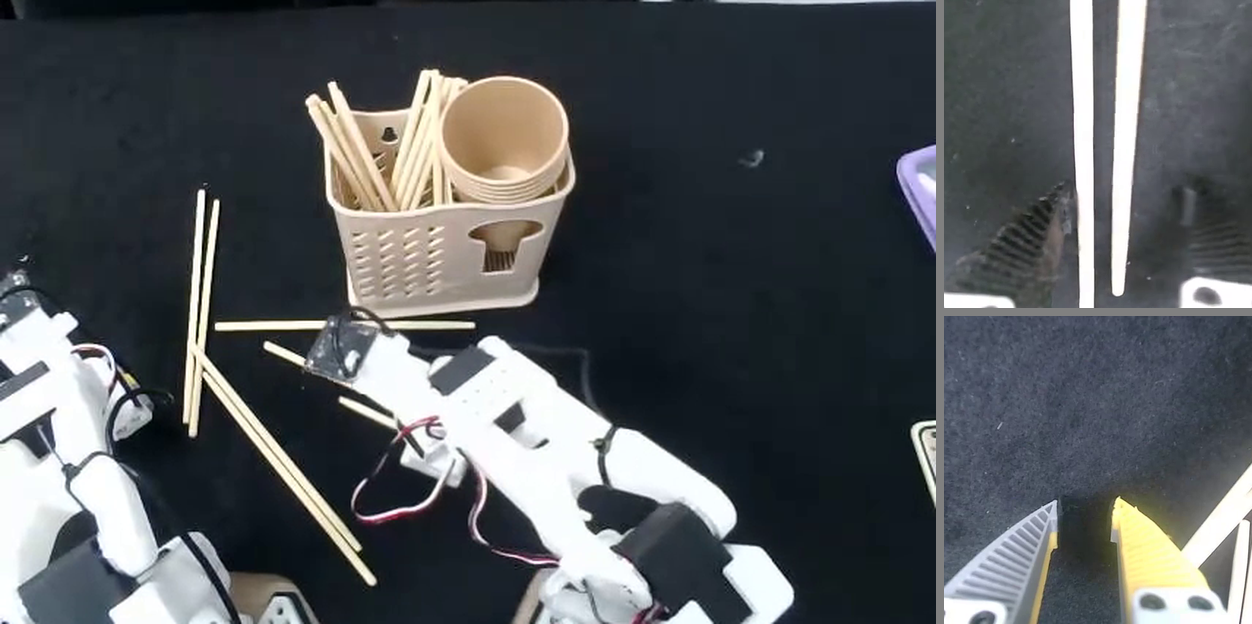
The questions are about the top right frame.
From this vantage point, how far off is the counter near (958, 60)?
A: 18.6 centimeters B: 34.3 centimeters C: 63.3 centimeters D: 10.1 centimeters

D

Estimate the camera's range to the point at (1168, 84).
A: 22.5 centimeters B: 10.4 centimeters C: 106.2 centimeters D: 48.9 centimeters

B

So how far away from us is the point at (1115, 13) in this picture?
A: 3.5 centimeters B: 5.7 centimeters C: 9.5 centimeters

C

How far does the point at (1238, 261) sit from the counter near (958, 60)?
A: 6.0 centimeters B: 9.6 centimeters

B

